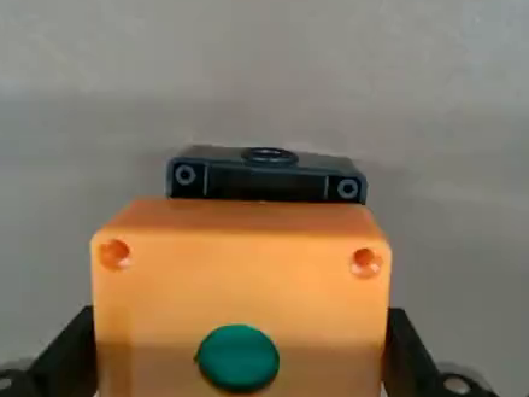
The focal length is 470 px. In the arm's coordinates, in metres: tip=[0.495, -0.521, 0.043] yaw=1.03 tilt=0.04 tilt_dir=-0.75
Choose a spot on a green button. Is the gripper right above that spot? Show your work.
Green button: pixel (236, 356)
Going straight down, the gripper lands at: (247, 315)
Offset right in the image ≈ 0.000 m
Offset up in the image ≈ 0.006 m, after correcting for the viewing angle (in raw pixels, the point is below the landing spot)
Image right, in the arm's axes = (cos(yaw), sin(yaw)) = (cos(1.03), sin(1.03)) = (0.515, 0.857)
Image up, in the arm's axes = (-sin(yaw), cos(yaw)) = (-0.857, 0.515)
Move = offset right × image right + offset up × image up = 0.000 × (0.515, 0.857) + 0.006 × (-0.857, 0.515) = (-0.005, 0.003) m
Target = tip + move = (0.495, -0.521) + (-0.005, 0.003) = (0.490, -0.518) m
Distance to move = √((-0.005)² + 0.003²) = 0.006 m
Lined up (within 0.02 m)? 0.006 < 0.02, so yes
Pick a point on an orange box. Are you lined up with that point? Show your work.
Orange box: pixel (186, 268)
Going straight down, the gripper lands at: (247, 315)
Offset right in the image ≈ -0.012 m
Offset up in the image ≈ 0.030 m
Image right, in the arm's axes = (cos(yaw), sin(yaw)) = (cos(1.03), sin(1.03)) = (0.515, 0.857)
Image up, in the arm's axes = (-sin(yaw), cos(yaw)) = (-0.857, 0.515)
Move = offset right × image right + offset up × image up = -0.012 × (0.515, 0.857) + 0.030 × (-0.857, 0.515) = (-0.032, 0.005) m
Target = tip + move = (0.495, -0.521) + (-0.032, 0.005) = (0.463, -0.516) m
Distance to move = √((-0.032)² + 0.005²) = 0.032 m
Lined up (within 0.02 m)? 0.032 ≥ 0.02, so no
